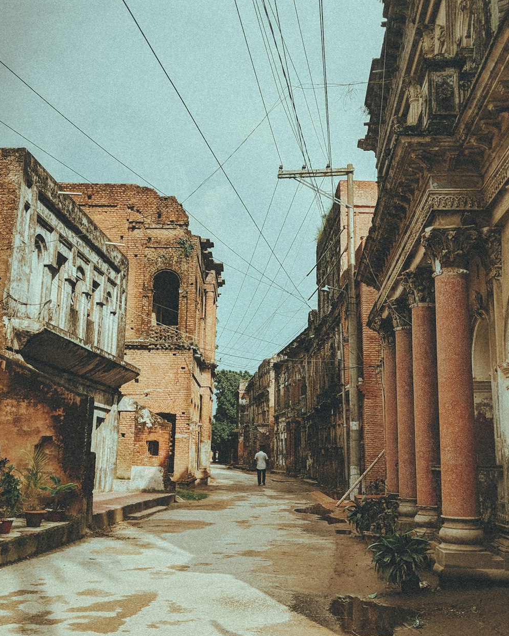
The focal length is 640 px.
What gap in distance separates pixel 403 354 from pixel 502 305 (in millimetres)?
5066

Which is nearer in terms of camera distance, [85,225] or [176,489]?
[85,225]

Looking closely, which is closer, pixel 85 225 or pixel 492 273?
pixel 492 273

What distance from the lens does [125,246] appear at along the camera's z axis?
28.4 metres

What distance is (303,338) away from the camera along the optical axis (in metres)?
39.0

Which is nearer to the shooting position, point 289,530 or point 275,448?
point 289,530

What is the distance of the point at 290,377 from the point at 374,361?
80.2 ft

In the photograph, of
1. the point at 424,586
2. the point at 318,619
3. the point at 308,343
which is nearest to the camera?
the point at 318,619

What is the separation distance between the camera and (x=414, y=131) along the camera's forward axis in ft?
28.2

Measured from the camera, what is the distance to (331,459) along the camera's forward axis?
2866 centimetres

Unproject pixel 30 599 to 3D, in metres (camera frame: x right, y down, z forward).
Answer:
(-2.38, 3.00, 6.83)

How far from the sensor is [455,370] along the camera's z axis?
8441mm

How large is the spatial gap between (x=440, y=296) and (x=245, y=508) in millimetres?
12223

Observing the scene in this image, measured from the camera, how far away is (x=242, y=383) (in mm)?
75575

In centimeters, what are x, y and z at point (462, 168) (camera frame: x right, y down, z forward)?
(288, -207, 884)

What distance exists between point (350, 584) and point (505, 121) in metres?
6.05

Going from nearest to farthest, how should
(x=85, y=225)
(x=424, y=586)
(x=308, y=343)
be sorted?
(x=424, y=586)
(x=85, y=225)
(x=308, y=343)

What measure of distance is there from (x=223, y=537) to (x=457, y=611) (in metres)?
6.42

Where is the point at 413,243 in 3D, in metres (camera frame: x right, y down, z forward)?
(2.70, -1.27, 10.90)

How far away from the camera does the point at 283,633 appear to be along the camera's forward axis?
5.85m

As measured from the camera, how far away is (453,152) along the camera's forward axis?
28.3ft

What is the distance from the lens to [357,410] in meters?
18.7

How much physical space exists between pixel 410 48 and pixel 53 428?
10.6m
